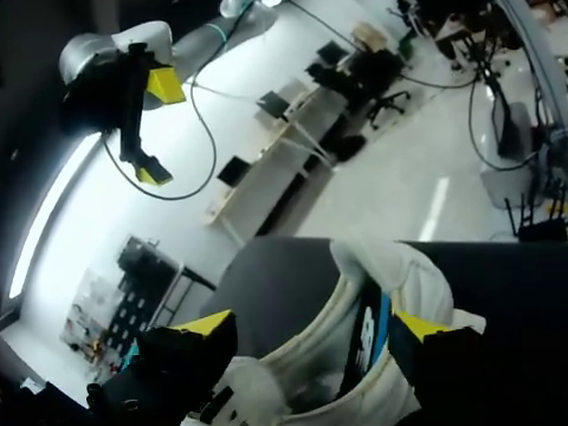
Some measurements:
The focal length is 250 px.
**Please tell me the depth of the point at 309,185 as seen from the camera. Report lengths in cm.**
314.4

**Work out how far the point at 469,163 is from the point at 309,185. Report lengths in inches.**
84.1

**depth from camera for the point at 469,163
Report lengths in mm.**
1143

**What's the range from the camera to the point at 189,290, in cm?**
273.6

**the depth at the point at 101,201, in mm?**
2357

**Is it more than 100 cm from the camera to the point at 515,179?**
no

